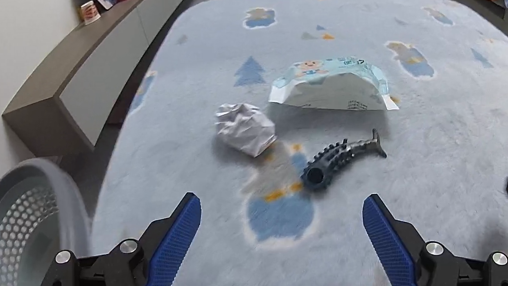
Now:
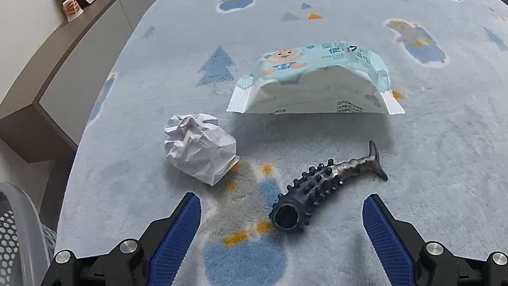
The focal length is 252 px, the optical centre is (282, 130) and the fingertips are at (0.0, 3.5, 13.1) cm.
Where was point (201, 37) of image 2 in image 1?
[232, 47]
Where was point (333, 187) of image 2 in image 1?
[347, 158]
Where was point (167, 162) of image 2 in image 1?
[216, 140]
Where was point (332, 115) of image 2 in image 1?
[344, 111]
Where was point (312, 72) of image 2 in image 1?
[333, 77]
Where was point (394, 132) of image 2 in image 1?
[391, 124]
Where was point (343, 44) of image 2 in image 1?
[354, 58]
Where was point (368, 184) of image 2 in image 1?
[372, 159]
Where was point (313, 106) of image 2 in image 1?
[331, 103]
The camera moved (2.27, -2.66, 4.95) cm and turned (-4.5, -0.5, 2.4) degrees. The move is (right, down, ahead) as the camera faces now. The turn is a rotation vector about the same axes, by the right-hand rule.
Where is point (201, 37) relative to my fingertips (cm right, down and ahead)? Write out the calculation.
Same point in image 1: (232, 47)
Lens distortion: too large to triangulate
Depth ≈ 25.3 cm
Right of the camera ≈ -8.9 cm
Down from the camera ≈ -10.2 cm
From the fingertips = (right, down, depth) - fingertips = (-8.9, -10.2, 25.3) - (0.0, 3.5, 13.1) = (-8.9, -13.7, 12.2) cm
Between the fingers? no
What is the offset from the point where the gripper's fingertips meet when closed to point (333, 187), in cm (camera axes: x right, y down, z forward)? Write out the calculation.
Same point in image 1: (347, 158)
Lens distortion: small
Corrected for the turn = (347, 158) rotated by (4.5, 0.5, -2.4) degrees = (350, 135)
Parallax in y = 135 - 187 = -52 px
Pixels from centre = 135 - 130 = 5 px
Depth = (focal length * move down - pixels from centre * move ahead) / parallax = (252 * (-2.66) - 5 * 4.95) / (-52) = (-670.32 - 24.75) / (-52) = -695.07 / (-52) = 13.4 cm
Right of the camera = (x - centre x) * depth / focal length = (333 - 282) * 13.4 / 252 = 2.7 cm
Down from the camera = (y - centre y) * depth / focal length = (187 - 130) * 13.4 / 252 = 3.0 cm
From the fingertips = (right, down, depth) - fingertips = (2.7, 3.0, 13.4) - (0.0, 3.5, 13.1) = (2.7, -0.5, 0.3) cm
Between the fingers? maybe
